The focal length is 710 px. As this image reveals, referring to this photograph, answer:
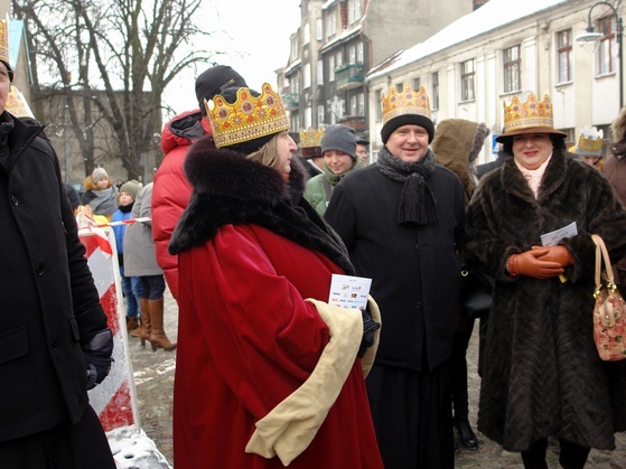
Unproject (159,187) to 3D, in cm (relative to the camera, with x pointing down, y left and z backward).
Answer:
(-26, 86, -397)

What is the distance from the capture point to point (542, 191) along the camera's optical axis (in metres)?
3.56

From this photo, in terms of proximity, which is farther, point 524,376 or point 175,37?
point 175,37

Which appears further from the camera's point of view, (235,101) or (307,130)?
(307,130)

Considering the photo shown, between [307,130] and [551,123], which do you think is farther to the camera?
[307,130]

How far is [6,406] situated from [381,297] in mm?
1931

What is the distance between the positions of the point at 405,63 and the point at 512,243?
3182cm

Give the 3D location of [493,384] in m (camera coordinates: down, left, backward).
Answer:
(0.78, -0.93, -3.67)

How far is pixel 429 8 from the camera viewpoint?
130 feet

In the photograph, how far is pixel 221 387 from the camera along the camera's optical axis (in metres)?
2.41

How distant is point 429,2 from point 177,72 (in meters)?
19.4

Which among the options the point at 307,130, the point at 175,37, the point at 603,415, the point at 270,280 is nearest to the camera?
the point at 270,280

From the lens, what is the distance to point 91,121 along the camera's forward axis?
96.1ft

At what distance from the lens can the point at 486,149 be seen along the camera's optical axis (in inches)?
1114

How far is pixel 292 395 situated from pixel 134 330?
21.2 ft

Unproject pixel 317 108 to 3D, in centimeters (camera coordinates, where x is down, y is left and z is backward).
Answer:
(-850, -30, -4770)

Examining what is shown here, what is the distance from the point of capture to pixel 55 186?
2.64 m

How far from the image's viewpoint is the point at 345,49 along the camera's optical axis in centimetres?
4294

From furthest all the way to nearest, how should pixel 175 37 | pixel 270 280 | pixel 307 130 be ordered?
pixel 175 37, pixel 307 130, pixel 270 280

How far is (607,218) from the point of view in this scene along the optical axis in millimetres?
3529

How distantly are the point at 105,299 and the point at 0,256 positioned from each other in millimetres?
2270

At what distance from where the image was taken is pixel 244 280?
2247mm

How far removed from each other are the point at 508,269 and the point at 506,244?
154 millimetres
